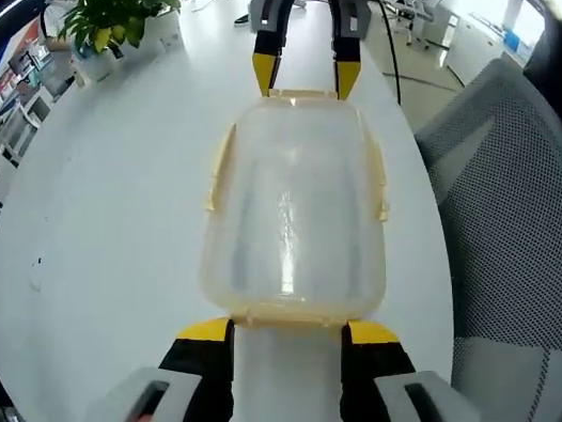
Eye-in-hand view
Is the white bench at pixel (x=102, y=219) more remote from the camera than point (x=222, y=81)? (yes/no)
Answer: No.
